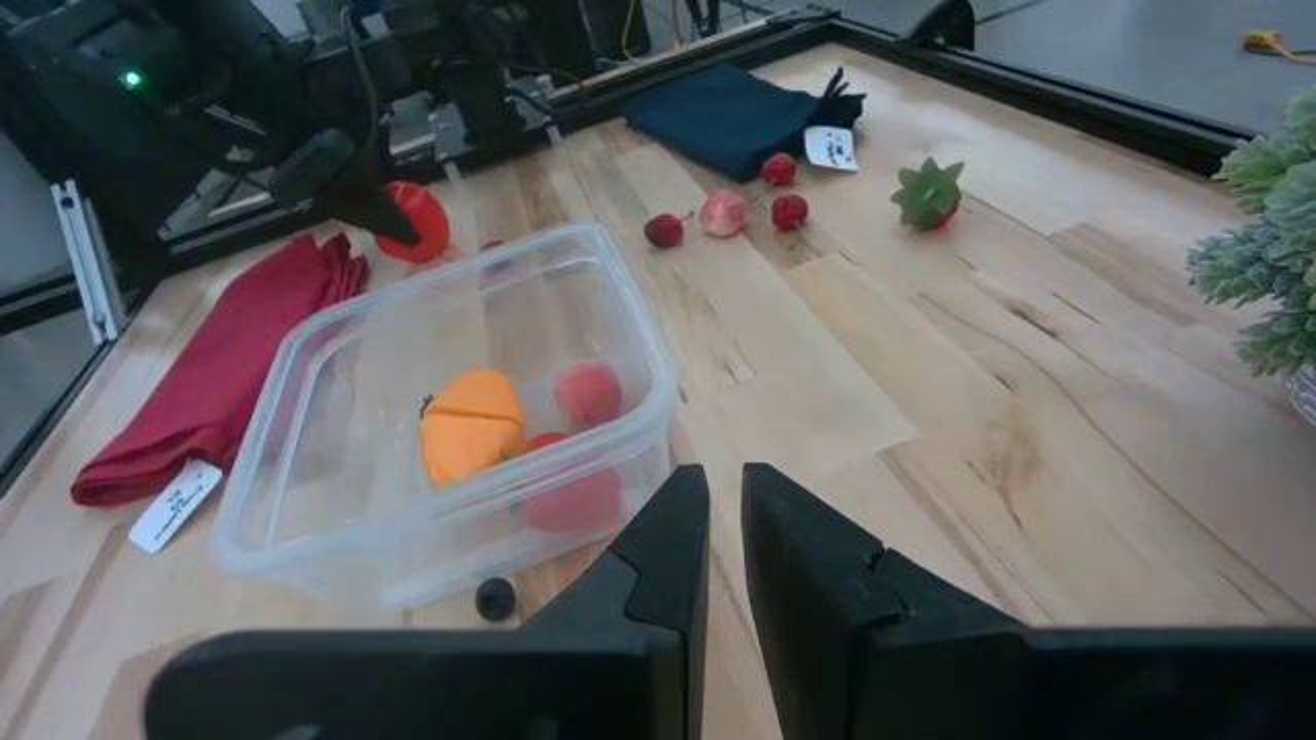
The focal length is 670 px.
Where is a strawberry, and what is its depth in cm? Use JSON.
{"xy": [926, 196], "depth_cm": 37.1}
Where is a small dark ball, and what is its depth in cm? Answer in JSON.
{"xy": [496, 595], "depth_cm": 25.4}
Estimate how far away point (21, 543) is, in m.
0.373
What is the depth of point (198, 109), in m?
0.414
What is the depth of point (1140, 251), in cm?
32.6
